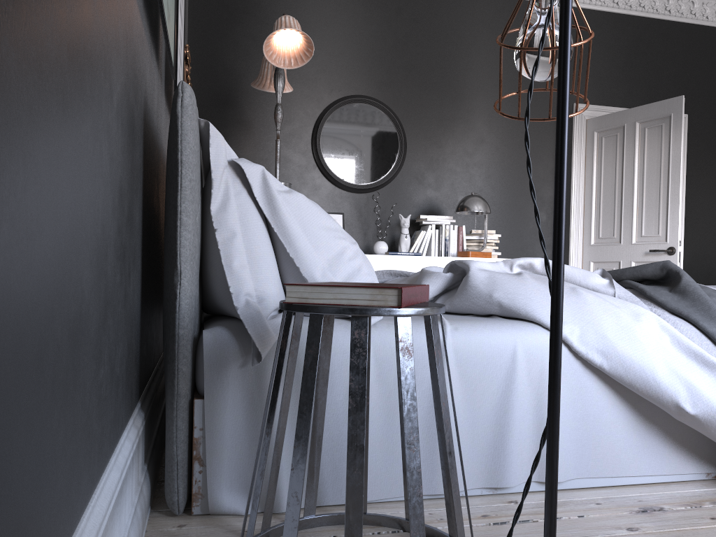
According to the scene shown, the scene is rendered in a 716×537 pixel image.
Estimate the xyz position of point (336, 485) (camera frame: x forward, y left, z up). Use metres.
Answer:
(1.95, 0.07, -0.64)

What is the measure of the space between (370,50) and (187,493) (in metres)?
4.97

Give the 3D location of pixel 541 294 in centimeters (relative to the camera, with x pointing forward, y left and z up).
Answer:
(224, -66, -5)

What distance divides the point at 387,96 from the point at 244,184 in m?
4.24

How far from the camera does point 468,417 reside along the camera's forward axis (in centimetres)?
206

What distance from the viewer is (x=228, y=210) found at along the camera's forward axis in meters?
1.97

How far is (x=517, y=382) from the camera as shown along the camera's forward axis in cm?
208

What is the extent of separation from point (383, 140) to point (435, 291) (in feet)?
12.2

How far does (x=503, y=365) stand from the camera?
2079mm

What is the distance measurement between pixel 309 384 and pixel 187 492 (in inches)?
31.1

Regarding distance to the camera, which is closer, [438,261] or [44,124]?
[44,124]

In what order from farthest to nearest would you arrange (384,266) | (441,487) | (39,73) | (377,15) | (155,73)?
1. (377,15)
2. (384,266)
3. (155,73)
4. (441,487)
5. (39,73)

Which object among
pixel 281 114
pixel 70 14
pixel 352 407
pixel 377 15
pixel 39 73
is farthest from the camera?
pixel 377 15

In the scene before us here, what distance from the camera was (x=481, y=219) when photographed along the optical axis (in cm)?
622

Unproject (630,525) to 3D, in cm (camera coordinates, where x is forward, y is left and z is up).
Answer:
(187, -82, -74)

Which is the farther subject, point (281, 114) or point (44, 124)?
point (281, 114)

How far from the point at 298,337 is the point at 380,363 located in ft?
1.40

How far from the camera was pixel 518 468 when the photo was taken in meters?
2.09

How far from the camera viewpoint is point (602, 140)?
248 inches

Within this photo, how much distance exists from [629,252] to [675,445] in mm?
4117

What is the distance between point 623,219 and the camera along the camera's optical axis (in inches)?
239

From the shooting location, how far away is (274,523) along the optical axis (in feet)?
5.97

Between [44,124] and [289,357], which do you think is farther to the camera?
[289,357]
